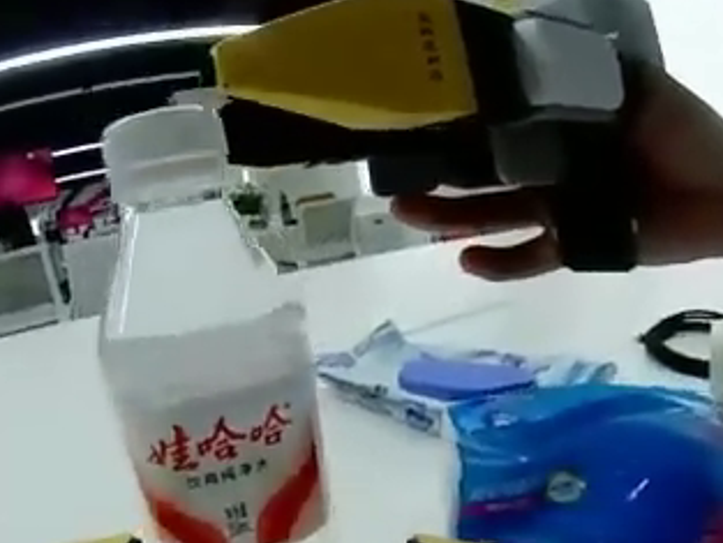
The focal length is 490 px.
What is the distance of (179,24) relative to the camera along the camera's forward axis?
140.85 inches

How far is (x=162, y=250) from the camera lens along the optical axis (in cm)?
10.5

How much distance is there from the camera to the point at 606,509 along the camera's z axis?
0.150 m

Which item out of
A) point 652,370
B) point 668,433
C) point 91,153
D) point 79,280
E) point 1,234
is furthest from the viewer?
point 91,153

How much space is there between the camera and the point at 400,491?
0.780 feet

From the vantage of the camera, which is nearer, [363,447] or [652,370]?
[363,447]

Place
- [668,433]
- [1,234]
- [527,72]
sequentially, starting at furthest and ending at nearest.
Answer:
[1,234] > [668,433] > [527,72]

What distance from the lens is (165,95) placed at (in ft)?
16.379

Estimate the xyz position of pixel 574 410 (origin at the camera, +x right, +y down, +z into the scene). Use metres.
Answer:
(0.089, 0.054, 0.182)

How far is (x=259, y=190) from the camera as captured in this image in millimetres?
3873

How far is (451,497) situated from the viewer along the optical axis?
17.4cm

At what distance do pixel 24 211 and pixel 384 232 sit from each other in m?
2.410

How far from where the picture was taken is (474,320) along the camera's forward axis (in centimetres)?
53.4

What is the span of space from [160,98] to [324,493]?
5687mm

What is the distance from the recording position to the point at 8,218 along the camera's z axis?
84.54 inches

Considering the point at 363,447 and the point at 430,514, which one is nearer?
the point at 430,514

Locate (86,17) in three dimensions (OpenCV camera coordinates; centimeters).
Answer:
(-193.7, -196.2, 287.3)

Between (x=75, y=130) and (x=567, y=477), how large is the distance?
214.46 inches

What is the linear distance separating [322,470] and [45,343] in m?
0.760

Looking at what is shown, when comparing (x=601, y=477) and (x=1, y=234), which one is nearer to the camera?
(x=601, y=477)

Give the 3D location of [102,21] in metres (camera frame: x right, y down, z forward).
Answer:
(-1.892, -1.992, 3.048)

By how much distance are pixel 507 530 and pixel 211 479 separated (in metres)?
0.114

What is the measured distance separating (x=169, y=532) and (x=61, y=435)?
12.33 inches
